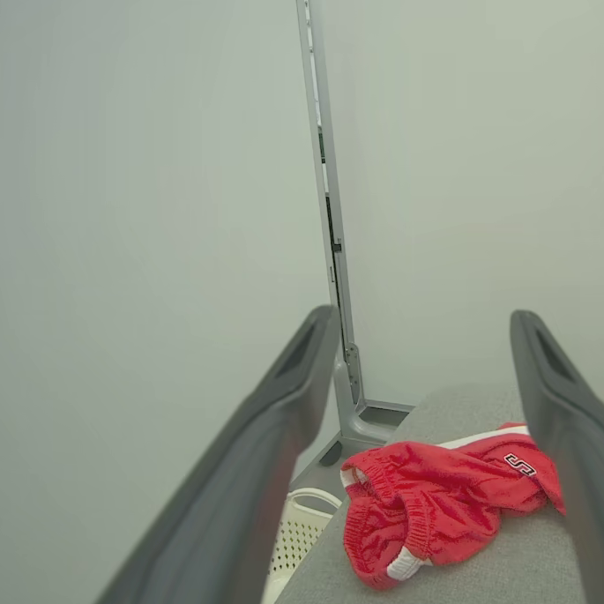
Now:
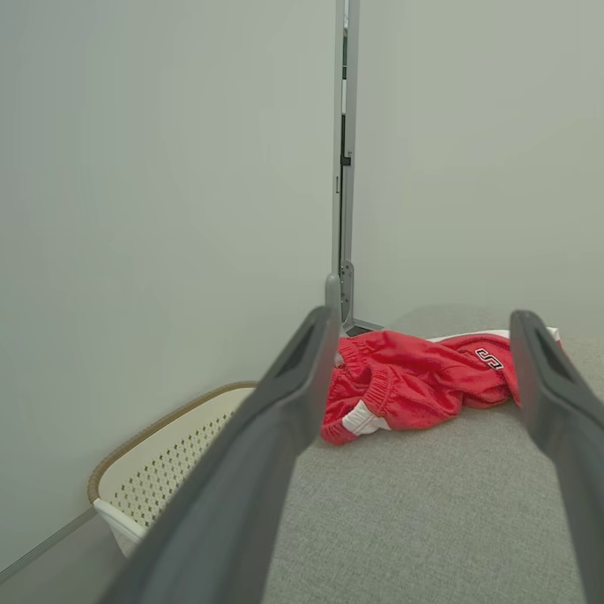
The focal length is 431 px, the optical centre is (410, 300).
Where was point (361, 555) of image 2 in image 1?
out of view
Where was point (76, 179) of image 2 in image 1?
[77, 330]
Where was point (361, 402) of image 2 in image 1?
[404, 547]
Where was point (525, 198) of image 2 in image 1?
[517, 259]
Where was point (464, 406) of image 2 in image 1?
[503, 520]
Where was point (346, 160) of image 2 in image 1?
[336, 247]
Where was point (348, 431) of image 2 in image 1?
[393, 579]
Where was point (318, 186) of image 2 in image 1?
[313, 279]
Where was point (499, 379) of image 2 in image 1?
[534, 486]
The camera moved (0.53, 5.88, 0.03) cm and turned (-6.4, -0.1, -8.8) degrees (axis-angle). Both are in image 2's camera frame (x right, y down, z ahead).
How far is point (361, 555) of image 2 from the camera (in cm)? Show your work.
Match in image 1: out of view, so can't triangulate
Depth ≈ 26.2 cm
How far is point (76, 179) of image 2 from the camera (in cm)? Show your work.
Match in image 1: (77, 330)
Lens distortion: too large to triangulate
Depth ≈ 46.6 cm
